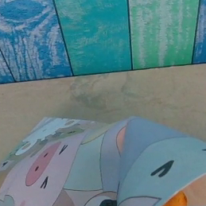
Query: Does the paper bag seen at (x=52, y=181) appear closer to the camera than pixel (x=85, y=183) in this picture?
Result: No.
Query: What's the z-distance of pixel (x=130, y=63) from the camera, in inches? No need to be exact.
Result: 19 inches.
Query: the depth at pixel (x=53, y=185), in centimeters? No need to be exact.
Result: 15 centimeters.
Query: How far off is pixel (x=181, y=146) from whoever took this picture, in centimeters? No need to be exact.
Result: 11 centimeters.
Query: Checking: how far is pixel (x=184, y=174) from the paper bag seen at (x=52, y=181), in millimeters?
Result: 85 millimeters.
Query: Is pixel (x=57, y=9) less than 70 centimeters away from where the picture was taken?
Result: Yes.
